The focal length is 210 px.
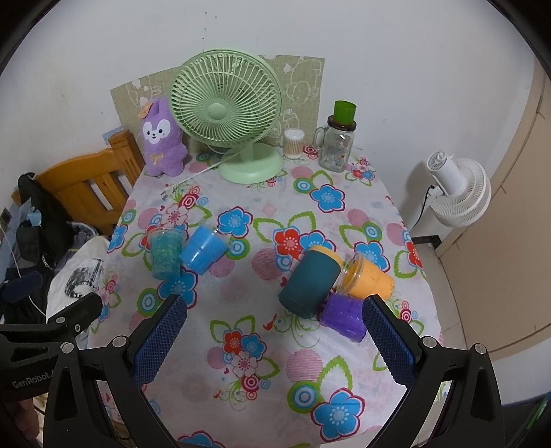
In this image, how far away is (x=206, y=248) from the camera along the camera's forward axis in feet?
1.115

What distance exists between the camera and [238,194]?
49.0cm

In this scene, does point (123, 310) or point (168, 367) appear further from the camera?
point (123, 310)

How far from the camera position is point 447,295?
3.456 feet

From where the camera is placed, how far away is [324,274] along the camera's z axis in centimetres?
31.5

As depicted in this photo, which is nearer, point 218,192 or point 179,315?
point 179,315

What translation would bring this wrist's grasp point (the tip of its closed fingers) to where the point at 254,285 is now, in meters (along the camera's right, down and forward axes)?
(-0.035, 0.050, 0.231)

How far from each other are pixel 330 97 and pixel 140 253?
62.5cm

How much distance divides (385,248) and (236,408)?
40.6cm

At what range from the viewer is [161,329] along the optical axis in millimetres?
79

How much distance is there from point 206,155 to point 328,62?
0.442m

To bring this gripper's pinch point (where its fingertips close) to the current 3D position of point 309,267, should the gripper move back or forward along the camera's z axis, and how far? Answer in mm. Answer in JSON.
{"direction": "forward", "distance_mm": 192}

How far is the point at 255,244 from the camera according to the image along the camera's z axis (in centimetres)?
40.8

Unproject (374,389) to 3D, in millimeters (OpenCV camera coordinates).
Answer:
(163, 248, 247)

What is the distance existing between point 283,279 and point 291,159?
35.4 cm

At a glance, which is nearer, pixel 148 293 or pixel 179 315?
pixel 179 315

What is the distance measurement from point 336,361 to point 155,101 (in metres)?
0.711

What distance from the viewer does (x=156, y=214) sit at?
457mm

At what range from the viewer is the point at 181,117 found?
343 mm

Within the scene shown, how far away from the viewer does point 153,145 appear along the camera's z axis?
45.7 cm

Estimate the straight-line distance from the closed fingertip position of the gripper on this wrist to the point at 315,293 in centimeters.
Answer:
18.7

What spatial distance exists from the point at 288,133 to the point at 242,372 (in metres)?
0.550

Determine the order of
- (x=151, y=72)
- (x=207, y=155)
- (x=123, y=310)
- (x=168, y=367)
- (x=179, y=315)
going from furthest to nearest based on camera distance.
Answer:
(x=207, y=155)
(x=151, y=72)
(x=123, y=310)
(x=168, y=367)
(x=179, y=315)

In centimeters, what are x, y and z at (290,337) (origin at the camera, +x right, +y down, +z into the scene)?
(2.6, 16.0, 30.8)

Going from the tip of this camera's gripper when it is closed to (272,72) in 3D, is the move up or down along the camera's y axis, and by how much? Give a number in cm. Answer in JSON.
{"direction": "up", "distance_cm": 30.2}

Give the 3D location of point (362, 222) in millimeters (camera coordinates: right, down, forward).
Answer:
(195, -30, 440)

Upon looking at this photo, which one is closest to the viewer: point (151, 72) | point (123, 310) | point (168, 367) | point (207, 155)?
point (168, 367)
